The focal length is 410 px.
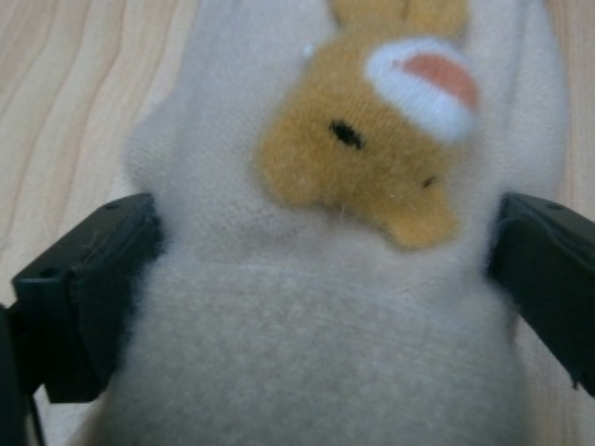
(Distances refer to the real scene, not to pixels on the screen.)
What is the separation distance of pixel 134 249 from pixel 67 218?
50 mm

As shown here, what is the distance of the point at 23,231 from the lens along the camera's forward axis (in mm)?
114

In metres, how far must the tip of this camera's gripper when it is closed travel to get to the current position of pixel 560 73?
0.080

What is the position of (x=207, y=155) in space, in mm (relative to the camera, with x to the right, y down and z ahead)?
(-19, -14, 86)

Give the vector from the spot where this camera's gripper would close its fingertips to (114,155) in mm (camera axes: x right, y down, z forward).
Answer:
(-60, -16, 14)

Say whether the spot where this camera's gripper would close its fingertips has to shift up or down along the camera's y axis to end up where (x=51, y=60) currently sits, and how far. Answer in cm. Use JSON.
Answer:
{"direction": "up", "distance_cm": 5.1}

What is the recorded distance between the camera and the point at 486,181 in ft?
0.300

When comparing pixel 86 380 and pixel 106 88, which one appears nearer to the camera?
pixel 86 380

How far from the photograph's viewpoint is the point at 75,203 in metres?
0.116

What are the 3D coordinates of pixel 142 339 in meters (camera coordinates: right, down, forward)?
(-0.028, 0.021, 0.073)

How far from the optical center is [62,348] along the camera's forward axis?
0.209 feet

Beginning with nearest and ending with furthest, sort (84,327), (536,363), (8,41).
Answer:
(84,327) → (536,363) → (8,41)

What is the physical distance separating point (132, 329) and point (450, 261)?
6.4cm

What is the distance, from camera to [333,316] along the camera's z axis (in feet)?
0.233

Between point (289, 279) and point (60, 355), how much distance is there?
0.039 meters

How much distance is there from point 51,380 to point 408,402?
59mm

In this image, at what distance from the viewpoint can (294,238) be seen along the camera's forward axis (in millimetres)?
79

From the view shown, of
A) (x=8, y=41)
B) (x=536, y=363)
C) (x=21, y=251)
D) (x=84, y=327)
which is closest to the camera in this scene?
(x=84, y=327)

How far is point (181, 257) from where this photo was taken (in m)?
0.081

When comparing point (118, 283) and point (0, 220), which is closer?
point (118, 283)

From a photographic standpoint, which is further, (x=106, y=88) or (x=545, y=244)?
(x=106, y=88)

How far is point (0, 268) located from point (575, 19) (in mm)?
192

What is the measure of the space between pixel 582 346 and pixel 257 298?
0.056 m

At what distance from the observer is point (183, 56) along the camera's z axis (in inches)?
5.18

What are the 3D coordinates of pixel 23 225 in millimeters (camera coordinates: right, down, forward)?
(-78, 1, 115)

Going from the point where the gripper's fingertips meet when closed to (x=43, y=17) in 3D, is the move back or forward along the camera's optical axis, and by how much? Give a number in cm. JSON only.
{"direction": "forward", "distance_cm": 3.6}

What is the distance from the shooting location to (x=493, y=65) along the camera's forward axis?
10.3 centimetres
